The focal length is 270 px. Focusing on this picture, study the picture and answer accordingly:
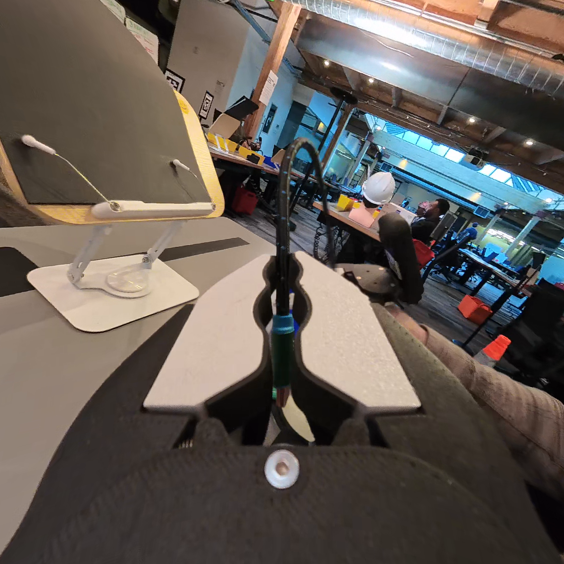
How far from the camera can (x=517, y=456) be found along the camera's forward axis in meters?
0.375

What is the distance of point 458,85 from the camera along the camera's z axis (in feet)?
11.705

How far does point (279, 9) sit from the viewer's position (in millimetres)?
4864

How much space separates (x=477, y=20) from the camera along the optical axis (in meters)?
3.046

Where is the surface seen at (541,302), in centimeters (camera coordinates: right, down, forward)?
(205.8, 16.4, 216.0)

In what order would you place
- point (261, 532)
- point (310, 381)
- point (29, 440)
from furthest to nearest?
point (29, 440)
point (310, 381)
point (261, 532)

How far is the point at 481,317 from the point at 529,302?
80.60 inches

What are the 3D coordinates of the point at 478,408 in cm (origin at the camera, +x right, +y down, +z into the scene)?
(4.5, 2.9, 6.3)

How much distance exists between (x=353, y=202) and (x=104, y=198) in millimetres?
2375

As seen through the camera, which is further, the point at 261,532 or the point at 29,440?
the point at 29,440

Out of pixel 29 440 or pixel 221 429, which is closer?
pixel 221 429

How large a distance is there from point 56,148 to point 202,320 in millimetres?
336

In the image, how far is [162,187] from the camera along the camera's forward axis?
1.359 feet

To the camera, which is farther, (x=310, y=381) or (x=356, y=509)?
(x=310, y=381)

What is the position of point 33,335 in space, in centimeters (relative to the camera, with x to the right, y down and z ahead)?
(-30.5, 6.6, 34.0)

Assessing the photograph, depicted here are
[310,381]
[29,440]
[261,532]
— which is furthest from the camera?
[29,440]

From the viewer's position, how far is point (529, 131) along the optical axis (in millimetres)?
3439

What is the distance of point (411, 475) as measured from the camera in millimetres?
48

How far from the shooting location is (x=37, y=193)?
271 millimetres

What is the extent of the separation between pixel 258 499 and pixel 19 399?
1.169ft

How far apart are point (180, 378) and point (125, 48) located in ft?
1.911

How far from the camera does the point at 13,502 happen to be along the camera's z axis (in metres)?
0.218

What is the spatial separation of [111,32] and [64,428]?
0.555m
